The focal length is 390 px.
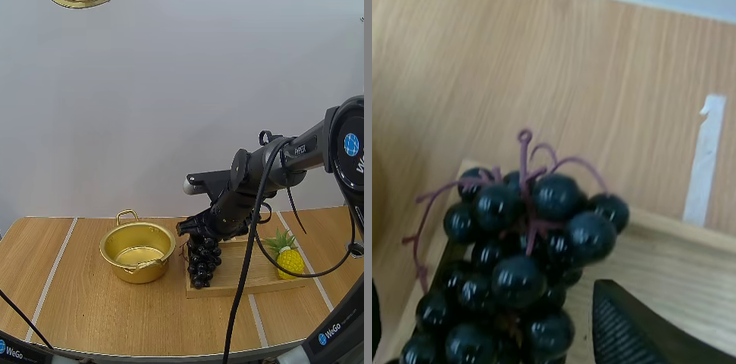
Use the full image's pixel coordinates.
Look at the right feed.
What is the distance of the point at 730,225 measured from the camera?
0.721 feet

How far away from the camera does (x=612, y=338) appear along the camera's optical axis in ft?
0.32

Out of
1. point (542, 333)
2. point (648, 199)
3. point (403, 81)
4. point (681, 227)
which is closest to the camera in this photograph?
point (542, 333)

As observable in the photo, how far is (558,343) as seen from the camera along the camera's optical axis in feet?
0.49

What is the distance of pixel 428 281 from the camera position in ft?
0.61

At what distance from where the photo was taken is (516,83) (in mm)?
248

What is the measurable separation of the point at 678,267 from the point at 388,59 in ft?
0.73

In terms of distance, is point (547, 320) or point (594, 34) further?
point (594, 34)

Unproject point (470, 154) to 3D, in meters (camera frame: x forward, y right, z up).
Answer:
(0.233, -0.051, 0.017)

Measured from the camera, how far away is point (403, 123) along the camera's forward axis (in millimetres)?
239

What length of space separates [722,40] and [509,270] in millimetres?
212

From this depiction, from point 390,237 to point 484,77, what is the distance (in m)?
0.12

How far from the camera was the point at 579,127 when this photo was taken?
239 mm

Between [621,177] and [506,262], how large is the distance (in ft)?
0.35

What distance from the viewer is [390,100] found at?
9.62 inches

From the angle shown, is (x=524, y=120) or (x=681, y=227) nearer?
(x=681, y=227)

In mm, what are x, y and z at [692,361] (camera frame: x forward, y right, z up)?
(68, 24, -32)
